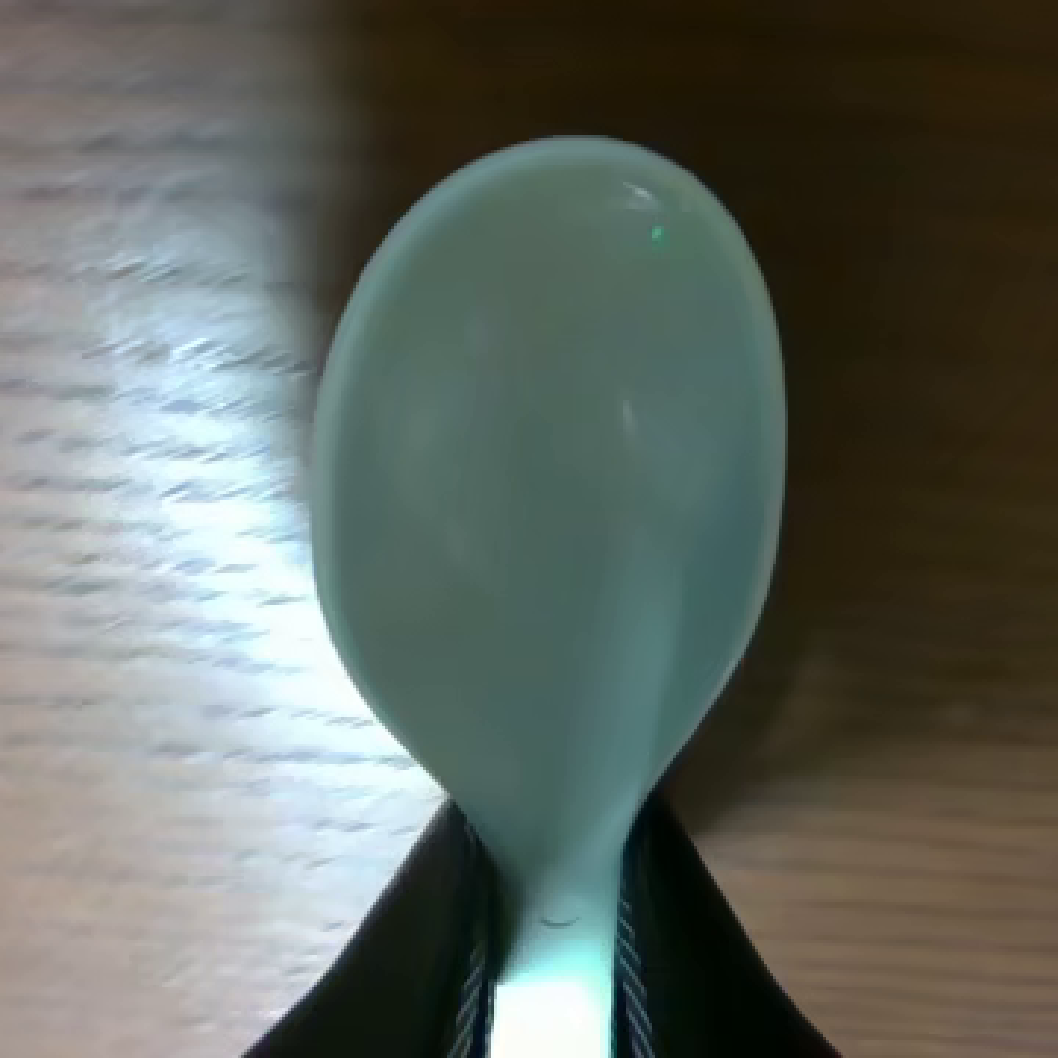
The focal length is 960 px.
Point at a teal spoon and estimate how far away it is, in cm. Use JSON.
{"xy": [556, 421], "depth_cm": 6.3}
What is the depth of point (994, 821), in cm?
9.4
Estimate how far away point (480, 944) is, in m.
0.078
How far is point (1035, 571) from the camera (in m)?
0.077
